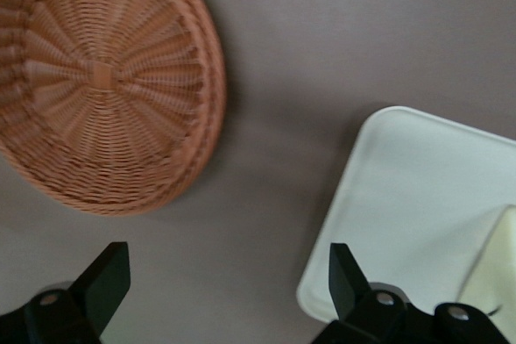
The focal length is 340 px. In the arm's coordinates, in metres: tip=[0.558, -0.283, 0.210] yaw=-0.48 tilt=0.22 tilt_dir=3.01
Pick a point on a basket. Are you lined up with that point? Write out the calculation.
Basket: at (97, 73)
Spot straight below the gripper: (286, 140)
Gap right in the picture ~ -0.208 m
Gap up in the picture ~ 0.070 m
Picture right, in the arm's axes = (cos(yaw), sin(yaw)) = (cos(-0.48), sin(-0.48)) = (0.887, -0.462)
Picture up, in the arm's axes = (-sin(yaw), cos(yaw)) = (0.462, 0.887)
Move = gap right * picture right + gap up * picture up = -0.208 * (0.887, -0.462) + 0.070 * (0.462, 0.887) = (-0.152, 0.158) m
Target = tip + move = (0.558, -0.283) + (-0.152, 0.158) = (0.406, -0.125) m
Distance to move = sqrt((-0.152)**2 + 0.158**2) = 0.219 m
Lined up (within 0.02 m)? 0.219 >= 0.02, so no
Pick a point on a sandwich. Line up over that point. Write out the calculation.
Sandwich: at (509, 265)
Spot straight below the gripper: (286, 140)
Gap right in the picture ~ 0.214 m
Gap up in the picture ~ -0.102 m
Picture right, in the arm's axes = (cos(yaw), sin(yaw)) = (cos(-0.48), sin(-0.48)) = (0.887, -0.462)
Picture up, in the arm's axes = (-sin(yaw), cos(yaw)) = (0.462, 0.887)
Move = gap right * picture right + gap up * picture up = 0.214 * (0.887, -0.462) + (-0.102) * (0.462, 0.887) = (0.143, -0.189) m
Target = tip + move = (0.558, -0.283) + (0.143, -0.189) = (0.701, -0.472) m
Distance to move = sqrt(0.143**2 + (-0.189)**2) = 0.237 m
Lined up before moving (within 0.02 m)? 0.237 >= 0.02, so no
